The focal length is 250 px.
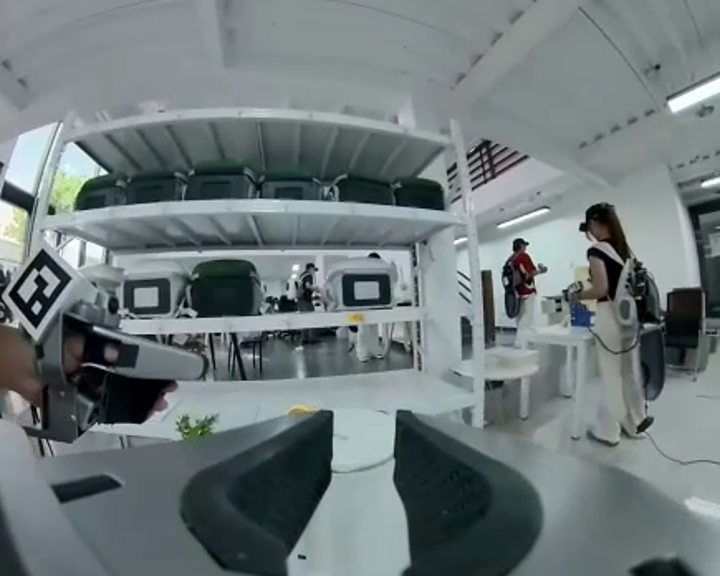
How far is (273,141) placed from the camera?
1113 mm

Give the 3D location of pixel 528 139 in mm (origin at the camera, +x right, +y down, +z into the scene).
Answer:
(1785, -1587, 2116)

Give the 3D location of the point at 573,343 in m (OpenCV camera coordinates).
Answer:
(1.484, 0.385, 1.390)

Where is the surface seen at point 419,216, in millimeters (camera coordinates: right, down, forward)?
(257, -312, 1039)

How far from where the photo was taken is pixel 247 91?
152.8 centimetres

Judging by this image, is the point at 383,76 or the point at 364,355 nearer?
the point at 383,76

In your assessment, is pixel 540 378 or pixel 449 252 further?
pixel 540 378

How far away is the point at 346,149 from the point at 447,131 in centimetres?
114.3

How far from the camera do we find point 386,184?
1.15m

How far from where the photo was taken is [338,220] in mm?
1079

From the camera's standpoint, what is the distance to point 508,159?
12.315ft

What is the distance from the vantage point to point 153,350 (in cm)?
16.4

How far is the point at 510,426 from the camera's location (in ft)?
5.56

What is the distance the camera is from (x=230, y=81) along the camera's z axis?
1.41 metres

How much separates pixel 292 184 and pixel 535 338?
2001 mm

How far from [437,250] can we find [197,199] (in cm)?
134.7

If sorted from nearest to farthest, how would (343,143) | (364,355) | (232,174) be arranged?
(232,174) → (343,143) → (364,355)

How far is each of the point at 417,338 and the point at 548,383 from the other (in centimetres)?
210.4

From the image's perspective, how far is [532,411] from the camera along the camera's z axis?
185.4 cm

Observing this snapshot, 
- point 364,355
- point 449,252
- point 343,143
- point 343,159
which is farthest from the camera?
point 364,355

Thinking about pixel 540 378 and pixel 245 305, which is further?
pixel 540 378

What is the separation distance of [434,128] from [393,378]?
6.073 feet

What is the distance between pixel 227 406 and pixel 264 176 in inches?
39.88
